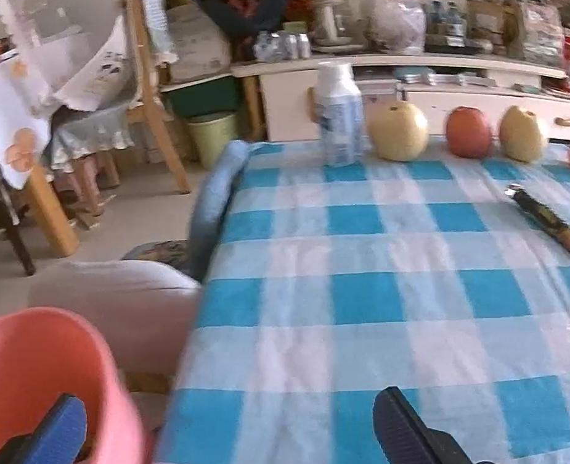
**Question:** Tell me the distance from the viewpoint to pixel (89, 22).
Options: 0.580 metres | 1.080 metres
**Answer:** 1.080 metres

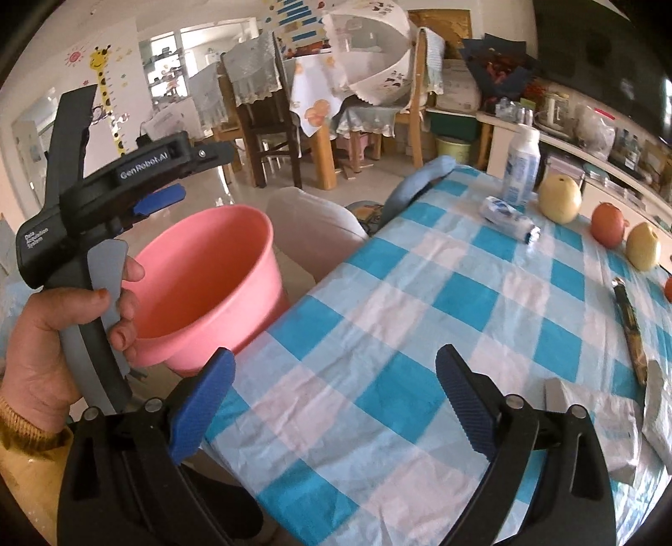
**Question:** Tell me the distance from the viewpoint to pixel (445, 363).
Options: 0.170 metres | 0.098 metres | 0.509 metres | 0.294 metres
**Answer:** 0.098 metres

